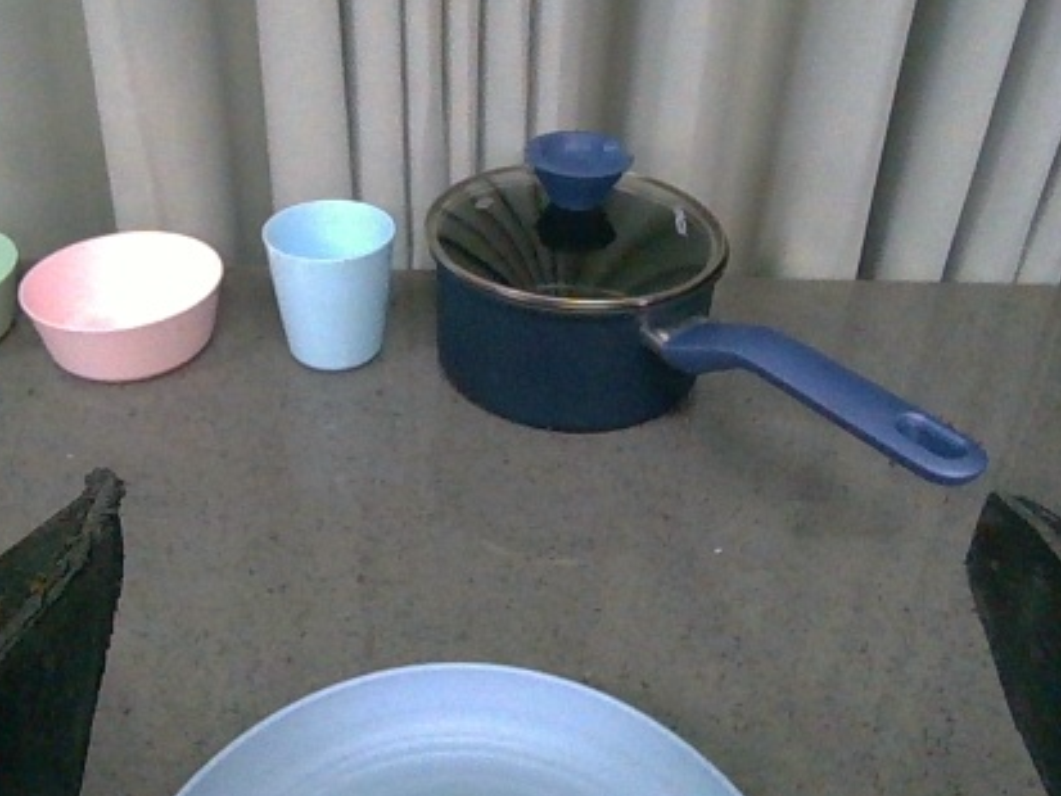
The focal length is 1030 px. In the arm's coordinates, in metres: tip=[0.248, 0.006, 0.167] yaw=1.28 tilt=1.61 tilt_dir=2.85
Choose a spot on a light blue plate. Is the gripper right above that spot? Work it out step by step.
Light blue plate: at (461, 794)
Going straight down, the gripper lands: below the picture
Error right in the picture ≈ -0.013 m
Error up in the picture ≈ 0.163 m
Picture right, in the arm's axes = (cos(yaw), sin(yaw)) = (cos(1.28), sin(1.28)) = (0.287, 0.958)
Picture up, in the arm's axes = (-sin(yaw), cos(yaw)) = (-0.958, 0.287)
Move = error right × picture right + error up × picture up = -0.013 × (0.287, 0.958) + 0.163 × (-0.958, 0.287) = (-0.160, 0.034) m
Target = tip + move = (0.248, 0.006) + (-0.160, 0.034) = (0.088, 0.040) m
Length of the move = √((-0.160)² + 0.034²) = 0.164 m
Lined up (within 0.02 m)? 0.164 ≥ 0.02, so no
